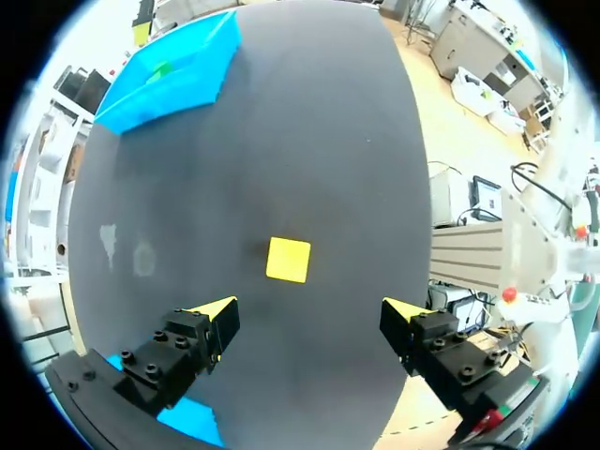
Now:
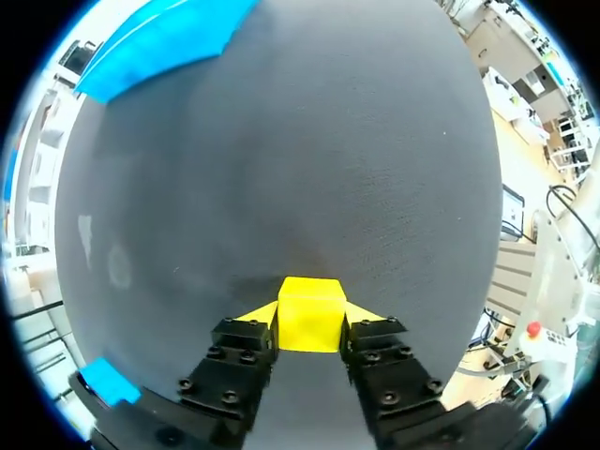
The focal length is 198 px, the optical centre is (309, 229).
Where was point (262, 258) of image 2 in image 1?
[251, 234]
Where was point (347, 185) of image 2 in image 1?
[299, 185]
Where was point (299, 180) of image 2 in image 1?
[270, 185]
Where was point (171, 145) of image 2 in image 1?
[186, 169]
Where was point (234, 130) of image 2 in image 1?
[230, 158]
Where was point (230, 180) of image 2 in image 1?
[229, 189]
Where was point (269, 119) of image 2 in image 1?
[250, 150]
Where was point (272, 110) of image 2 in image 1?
[252, 143]
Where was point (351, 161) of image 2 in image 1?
[301, 171]
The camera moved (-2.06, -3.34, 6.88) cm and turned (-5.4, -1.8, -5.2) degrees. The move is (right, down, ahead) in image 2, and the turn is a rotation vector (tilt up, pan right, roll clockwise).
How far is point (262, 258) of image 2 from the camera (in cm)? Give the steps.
Match in image 1: (251, 234)
Lens distortion: small
Without the rotation = (251, 234) rotated by (5.4, 1.8, 5.2) degrees = (258, 210)
Disparity in y = 210 − 258 = -48 px
Pixels from centre = 210 − 229 = -19 px
Depth = (focal length × move down − pixels from centre × move ahead) ÷ disparity = (198 × (-3.34) − (-19) × 6.88) ÷ (-48) = (-661.32 − (-130.72)) ÷ (-48) = -530.6 ÷ (-48) = 11.1 cm
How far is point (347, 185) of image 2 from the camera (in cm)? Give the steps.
Match in image 1: (299, 185)
Lens distortion: small
Without the rotation = (299, 185) rotated by (5.4, 1.8, 5.2) degrees = (310, 165)
Disparity in x = 310 − 347 = -37 px
Pixels from centre = 310 − 309 = 1 px
Depth = (focal length × move right − pixels from centre × move ahead) ÷ disparity = (198 × (-2.06) − 1 × 6.88) ÷ (-37) = (-407.88 − 6.88) ÷ (-37) = -414.76 ÷ (-37) = 11.2 cm
